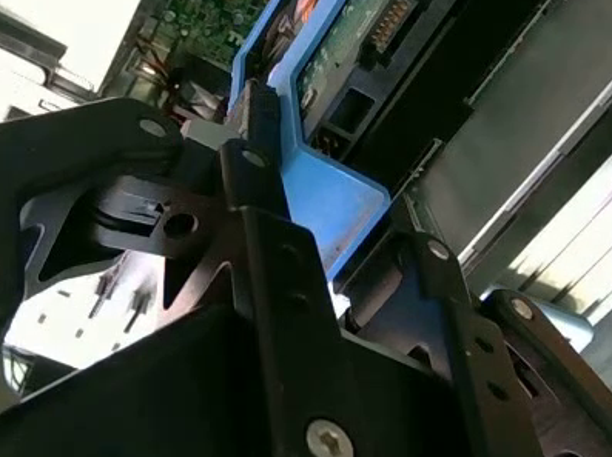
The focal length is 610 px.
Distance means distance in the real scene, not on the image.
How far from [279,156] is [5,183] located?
2.48 inches

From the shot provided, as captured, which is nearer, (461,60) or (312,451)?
(312,451)

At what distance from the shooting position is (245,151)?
0.375 feet

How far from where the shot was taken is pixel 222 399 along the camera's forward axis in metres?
0.07

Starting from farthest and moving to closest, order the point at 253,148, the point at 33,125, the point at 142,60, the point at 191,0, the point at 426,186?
the point at 426,186 > the point at 191,0 > the point at 142,60 > the point at 253,148 > the point at 33,125

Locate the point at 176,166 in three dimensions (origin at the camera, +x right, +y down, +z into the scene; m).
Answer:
(-0.023, -0.011, 0.107)

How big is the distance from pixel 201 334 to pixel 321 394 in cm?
1.8

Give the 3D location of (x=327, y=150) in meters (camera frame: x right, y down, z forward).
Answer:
(0.005, -0.018, 0.138)

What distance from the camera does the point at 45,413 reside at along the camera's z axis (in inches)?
2.37

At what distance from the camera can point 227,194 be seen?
101mm

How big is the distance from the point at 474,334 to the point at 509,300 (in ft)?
0.09

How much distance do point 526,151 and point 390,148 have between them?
26.0 cm

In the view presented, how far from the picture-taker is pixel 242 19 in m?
0.44

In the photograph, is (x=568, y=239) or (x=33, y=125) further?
(x=568, y=239)

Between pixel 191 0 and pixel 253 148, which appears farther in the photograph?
pixel 191 0

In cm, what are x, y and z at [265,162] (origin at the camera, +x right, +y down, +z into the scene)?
(-0.8, -1.3, 11.4)

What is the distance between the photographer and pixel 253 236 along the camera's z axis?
0.295 ft

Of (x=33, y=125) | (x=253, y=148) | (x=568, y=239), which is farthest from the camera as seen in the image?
(x=568, y=239)

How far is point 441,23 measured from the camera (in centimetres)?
12.4

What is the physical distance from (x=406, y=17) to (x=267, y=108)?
40 millimetres

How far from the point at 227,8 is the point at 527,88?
0.714ft

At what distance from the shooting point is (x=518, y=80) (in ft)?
1.44

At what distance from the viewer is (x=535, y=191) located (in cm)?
35.2
